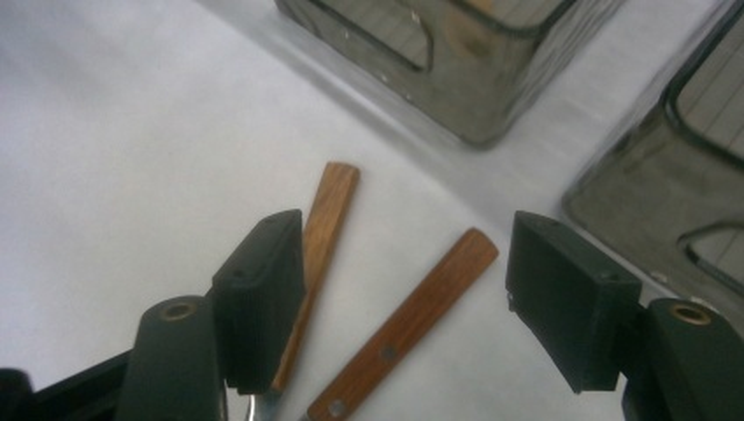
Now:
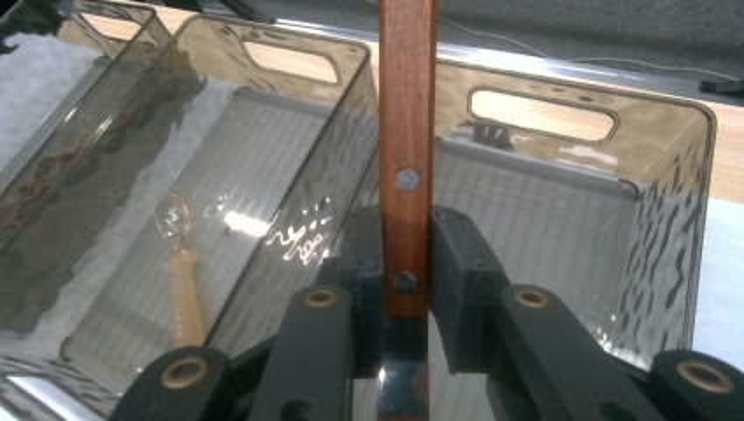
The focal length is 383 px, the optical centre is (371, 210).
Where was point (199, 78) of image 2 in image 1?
out of view
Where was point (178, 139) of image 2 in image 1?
out of view
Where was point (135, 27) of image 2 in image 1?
out of view
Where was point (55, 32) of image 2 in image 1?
out of view
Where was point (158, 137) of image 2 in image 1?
out of view
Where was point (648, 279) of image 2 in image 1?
out of view
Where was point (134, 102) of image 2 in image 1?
out of view
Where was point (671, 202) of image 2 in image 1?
out of view
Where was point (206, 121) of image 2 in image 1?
out of view
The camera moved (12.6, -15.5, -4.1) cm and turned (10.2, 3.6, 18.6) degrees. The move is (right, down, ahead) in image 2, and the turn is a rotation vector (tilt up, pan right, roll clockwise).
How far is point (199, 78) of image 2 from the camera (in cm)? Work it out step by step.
Match in image 1: out of view, so can't triangulate
Depth ≈ 31.8 cm
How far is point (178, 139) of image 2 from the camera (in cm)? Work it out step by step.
Match in image 1: out of view, so can't triangulate
Depth ≈ 31.6 cm
